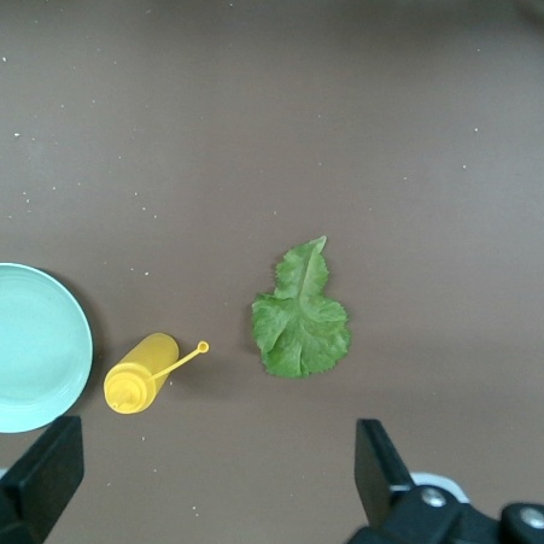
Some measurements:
> To push the leaf closer to the yellow squeeze bottle seen at (134, 381), which way in the camera image should the gripper shove it, right or left?
left
> Switching this landscape shot to portrait by rotating it 90 degrees to the left, is the yellow squeeze bottle seen at (134, 381) above or below the leaf?
below
